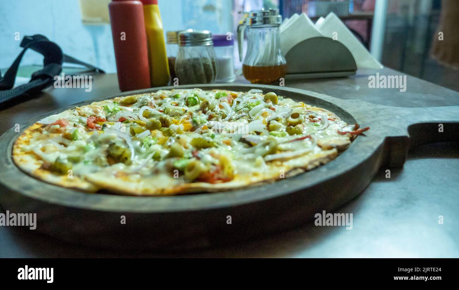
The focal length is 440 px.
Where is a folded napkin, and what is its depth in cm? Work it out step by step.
Location: (325, 29)
Edges: (281, 23), (382, 65)
Size in pixels = √((382 - 281)² + (65 - 23)²) = 109 px
Real size ≈ 18.7 cm
Distance from the camera = focal length · real size / size in pixels = 440 · 18.7 / 109 = 75.5 cm
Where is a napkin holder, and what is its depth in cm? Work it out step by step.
Location: (319, 59)
Edges: (286, 59), (353, 59)
Size in pixels = 353 - 286 = 67 px
Real size ≈ 11.4 cm
Distance from the camera = focal length · real size / size in pixels = 440 · 11.4 / 67 = 74.9 cm
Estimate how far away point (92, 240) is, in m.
0.358
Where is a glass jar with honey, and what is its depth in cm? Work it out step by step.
Location: (262, 47)
Edges: (258, 11), (264, 82)
Size in pixels = √((264 - 258)² + (82 - 11)²) = 71 px
Real size ≈ 11.0 cm
Distance from the camera = focal length · real size / size in pixels = 440 · 11.0 / 71 = 68.2 cm
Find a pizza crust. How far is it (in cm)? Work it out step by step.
Location: (166, 180)
Edges: (19, 166), (350, 141)
Size in pixels = √((350 - 19)² + (166 - 141)²) = 332 px
Real size ≈ 29.1 cm
Distance from the camera = focal length · real size / size in pixels = 440 · 29.1 / 332 = 38.6 cm
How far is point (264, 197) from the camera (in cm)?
35.3
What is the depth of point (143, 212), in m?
0.343
